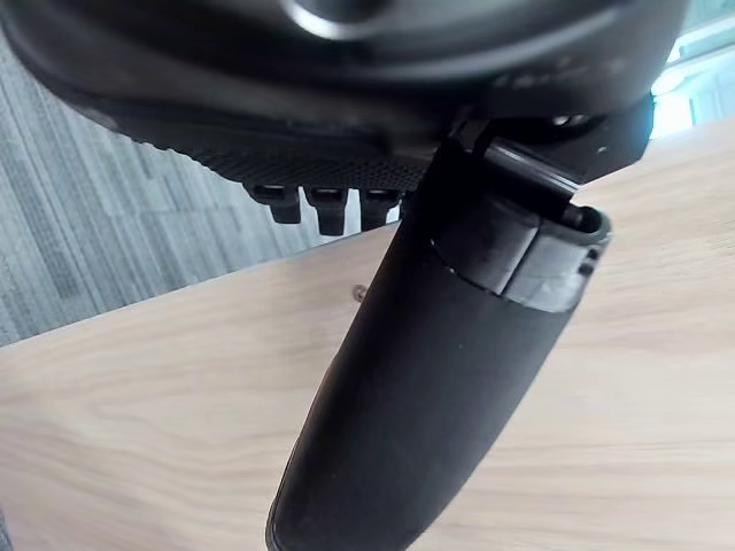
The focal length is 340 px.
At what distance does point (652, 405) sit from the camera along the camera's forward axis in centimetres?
11.8

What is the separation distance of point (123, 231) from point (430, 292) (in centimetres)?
84.3

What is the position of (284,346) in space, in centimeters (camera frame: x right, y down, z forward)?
(-5.4, 2.9, 19.4)

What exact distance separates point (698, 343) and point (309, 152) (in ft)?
0.437

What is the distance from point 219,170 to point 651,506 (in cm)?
17.3

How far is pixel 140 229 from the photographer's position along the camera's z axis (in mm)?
724

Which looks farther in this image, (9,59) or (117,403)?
(9,59)

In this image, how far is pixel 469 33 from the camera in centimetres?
3.6

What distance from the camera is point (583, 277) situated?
4.6 cm

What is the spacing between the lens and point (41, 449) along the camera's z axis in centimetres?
35.4

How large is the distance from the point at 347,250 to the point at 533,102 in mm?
131

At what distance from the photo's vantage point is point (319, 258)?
0.586ft

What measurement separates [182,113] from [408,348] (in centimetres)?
4.4

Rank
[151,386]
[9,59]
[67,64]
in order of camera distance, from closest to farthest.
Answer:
[67,64]
[151,386]
[9,59]

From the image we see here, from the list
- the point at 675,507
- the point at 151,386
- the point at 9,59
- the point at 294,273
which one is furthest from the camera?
the point at 9,59

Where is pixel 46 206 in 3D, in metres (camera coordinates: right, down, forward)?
(-0.577, -0.155, 0.593)

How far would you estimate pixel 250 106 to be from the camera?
0.045 meters

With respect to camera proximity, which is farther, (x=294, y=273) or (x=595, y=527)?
(x=294, y=273)

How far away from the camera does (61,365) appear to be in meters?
0.317

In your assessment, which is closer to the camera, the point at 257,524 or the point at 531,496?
the point at 531,496

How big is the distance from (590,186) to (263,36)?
12.1 cm

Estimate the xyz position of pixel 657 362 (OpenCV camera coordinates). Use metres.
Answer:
(0.095, 0.023, 0.117)

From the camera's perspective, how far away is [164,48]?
38mm
